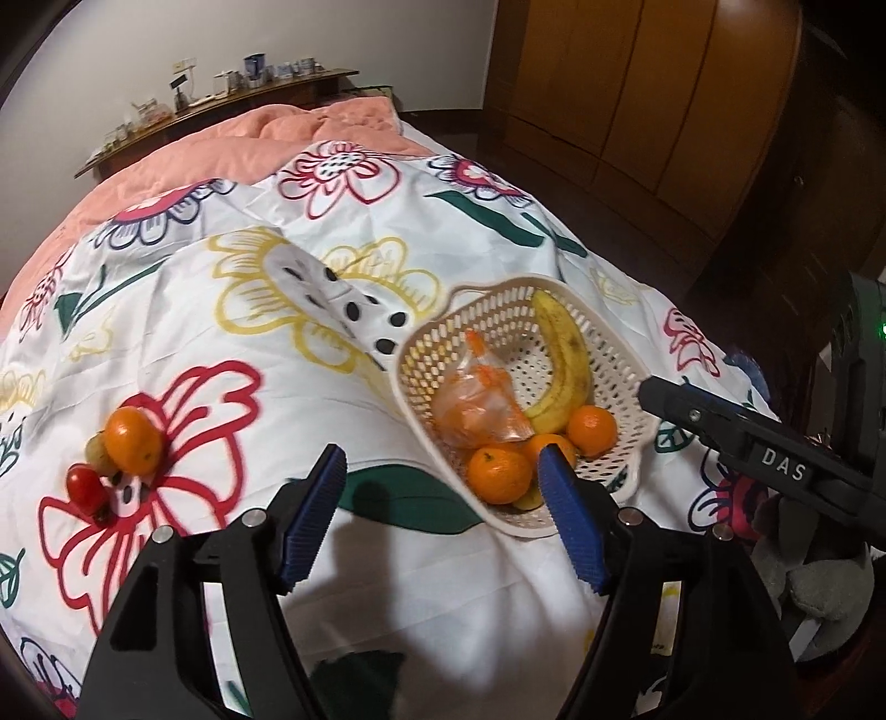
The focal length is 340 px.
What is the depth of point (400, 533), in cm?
12.1
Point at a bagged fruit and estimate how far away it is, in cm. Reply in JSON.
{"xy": [475, 409], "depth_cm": 20.8}
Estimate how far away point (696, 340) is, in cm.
29.1
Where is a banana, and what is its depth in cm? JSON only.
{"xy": [570, 381], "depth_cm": 24.9}
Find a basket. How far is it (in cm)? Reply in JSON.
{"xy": [503, 310], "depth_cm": 27.7}
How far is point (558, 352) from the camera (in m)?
0.253
